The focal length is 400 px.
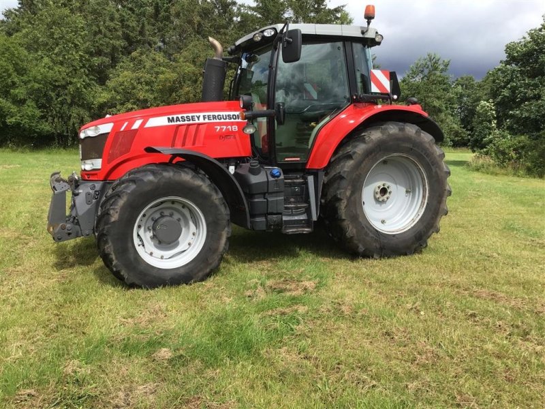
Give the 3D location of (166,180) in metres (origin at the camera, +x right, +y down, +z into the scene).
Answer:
(-0.89, -0.20, 3.39)

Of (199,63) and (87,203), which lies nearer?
(87,203)

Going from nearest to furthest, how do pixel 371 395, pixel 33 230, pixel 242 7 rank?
pixel 371 395
pixel 33 230
pixel 242 7

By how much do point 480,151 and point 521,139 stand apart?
2.15 meters

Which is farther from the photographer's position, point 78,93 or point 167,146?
point 78,93

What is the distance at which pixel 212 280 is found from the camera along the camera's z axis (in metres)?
3.67

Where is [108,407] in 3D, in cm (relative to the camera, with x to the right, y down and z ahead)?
(-83, 103, 204)

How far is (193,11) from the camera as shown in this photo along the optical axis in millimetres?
34188

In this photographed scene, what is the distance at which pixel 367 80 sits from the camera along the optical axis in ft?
14.5

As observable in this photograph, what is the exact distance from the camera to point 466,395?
2141 millimetres

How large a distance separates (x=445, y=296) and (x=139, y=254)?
8.45ft

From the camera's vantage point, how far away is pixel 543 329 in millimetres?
2797

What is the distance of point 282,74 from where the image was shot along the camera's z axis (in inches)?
160

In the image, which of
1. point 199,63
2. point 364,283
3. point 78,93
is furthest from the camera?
point 199,63

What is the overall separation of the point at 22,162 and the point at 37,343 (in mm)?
14748

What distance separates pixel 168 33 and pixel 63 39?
1331 cm

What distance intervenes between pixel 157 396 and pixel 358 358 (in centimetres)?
117

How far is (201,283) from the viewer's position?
3553 millimetres

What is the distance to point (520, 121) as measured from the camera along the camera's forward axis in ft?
52.2

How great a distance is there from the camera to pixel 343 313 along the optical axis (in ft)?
9.89

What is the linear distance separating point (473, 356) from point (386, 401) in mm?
763

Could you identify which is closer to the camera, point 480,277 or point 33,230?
point 480,277

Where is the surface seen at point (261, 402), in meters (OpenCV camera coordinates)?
(-0.05, 1.02, 2.06)
